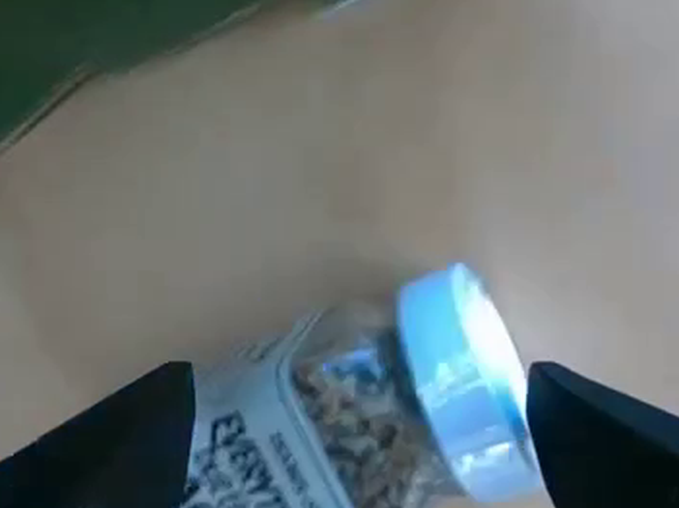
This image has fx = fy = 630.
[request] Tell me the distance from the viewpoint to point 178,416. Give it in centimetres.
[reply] 9.3
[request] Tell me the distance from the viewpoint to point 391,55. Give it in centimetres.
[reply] 17.8
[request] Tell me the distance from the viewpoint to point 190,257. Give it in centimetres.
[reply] 20.2
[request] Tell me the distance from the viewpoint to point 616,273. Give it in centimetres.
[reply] 17.9
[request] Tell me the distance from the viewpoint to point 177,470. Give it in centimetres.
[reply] 9.3
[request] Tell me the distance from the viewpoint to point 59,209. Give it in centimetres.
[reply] 20.7
